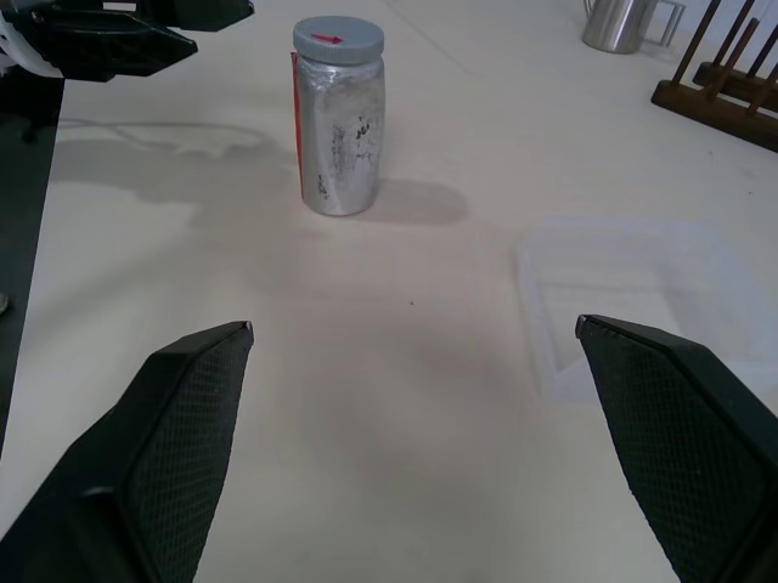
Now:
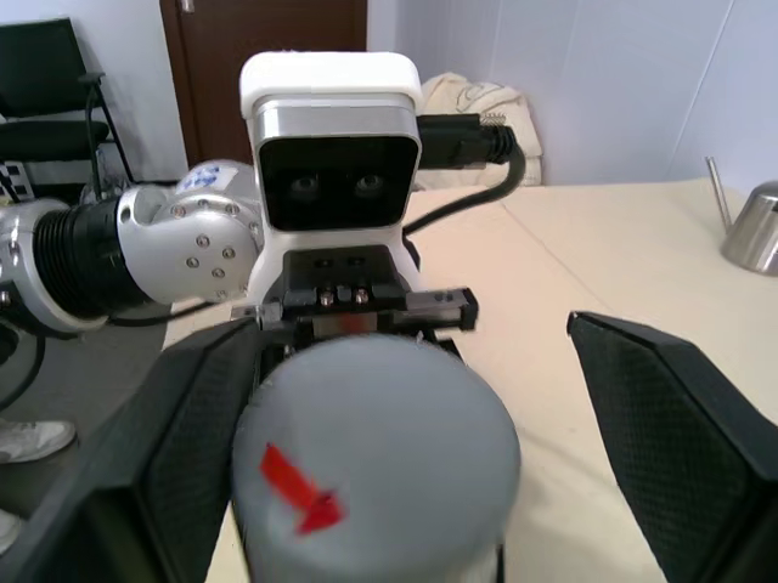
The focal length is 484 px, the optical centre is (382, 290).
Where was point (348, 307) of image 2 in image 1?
out of view
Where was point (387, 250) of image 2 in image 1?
out of view
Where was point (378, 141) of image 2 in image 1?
out of view
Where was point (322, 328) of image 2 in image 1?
out of view
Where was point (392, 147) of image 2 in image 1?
out of view
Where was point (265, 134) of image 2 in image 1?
out of view
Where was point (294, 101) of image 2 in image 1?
out of view
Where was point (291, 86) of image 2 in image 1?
out of view
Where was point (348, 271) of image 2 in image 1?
out of view
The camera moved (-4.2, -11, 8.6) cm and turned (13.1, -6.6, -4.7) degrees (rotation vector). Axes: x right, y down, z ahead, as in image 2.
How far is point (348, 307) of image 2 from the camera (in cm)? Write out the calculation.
In image 1: out of view, so can't triangulate
Depth by eye ≈ 13.6 cm
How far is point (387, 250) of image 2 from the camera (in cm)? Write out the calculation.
In image 1: out of view, so can't triangulate
Depth by eye ≈ 15.5 cm
